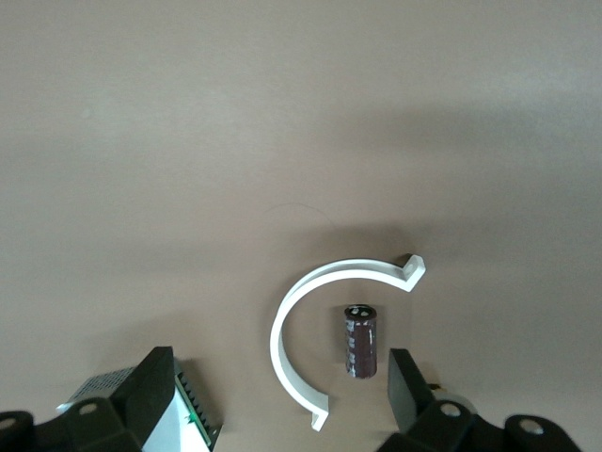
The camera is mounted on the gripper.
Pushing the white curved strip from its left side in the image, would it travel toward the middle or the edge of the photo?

The edge

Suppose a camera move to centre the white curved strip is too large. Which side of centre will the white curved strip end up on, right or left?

Left

